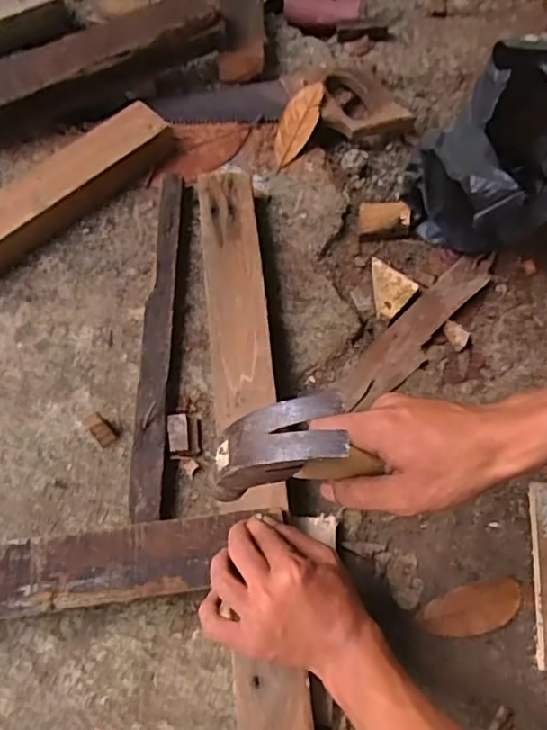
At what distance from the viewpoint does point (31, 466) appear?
580 millimetres

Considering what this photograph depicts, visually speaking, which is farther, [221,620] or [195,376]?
[195,376]

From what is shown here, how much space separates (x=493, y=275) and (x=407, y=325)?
0.127m

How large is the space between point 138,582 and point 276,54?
673 mm

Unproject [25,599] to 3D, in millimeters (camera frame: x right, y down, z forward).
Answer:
(-200, 193, 463)

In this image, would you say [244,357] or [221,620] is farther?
[244,357]

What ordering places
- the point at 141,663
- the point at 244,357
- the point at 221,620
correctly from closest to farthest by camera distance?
1. the point at 221,620
2. the point at 141,663
3. the point at 244,357

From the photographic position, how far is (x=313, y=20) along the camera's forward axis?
0.854 meters

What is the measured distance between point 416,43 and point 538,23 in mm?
174

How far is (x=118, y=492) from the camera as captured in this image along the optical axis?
57.2cm

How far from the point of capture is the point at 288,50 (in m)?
0.824

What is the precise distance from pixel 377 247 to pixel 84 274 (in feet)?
1.100

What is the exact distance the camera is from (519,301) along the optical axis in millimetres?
690

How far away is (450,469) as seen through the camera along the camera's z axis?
13.78 inches

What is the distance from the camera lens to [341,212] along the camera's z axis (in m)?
0.717

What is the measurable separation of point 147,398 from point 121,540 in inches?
5.95

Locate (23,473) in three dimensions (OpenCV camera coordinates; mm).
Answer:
(-244, 112, 577)

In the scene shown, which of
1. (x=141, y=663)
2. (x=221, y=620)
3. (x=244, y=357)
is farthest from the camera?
(x=244, y=357)

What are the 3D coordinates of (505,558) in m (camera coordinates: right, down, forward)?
(0.221, 0.189, 0.547)

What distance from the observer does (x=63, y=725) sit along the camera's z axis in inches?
18.71

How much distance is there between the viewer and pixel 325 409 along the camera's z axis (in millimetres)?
318

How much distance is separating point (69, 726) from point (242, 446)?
1.118 ft
